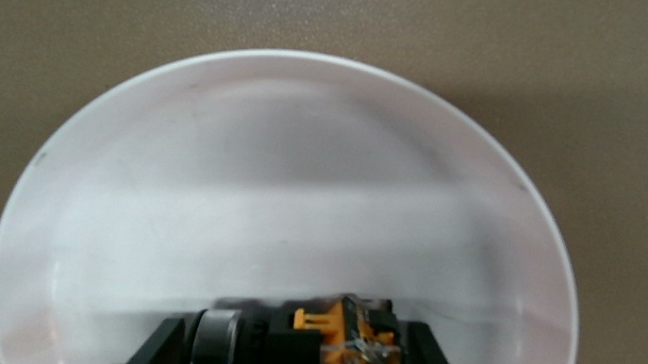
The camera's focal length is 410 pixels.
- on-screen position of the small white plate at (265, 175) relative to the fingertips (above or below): above
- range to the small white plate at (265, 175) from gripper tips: 7cm
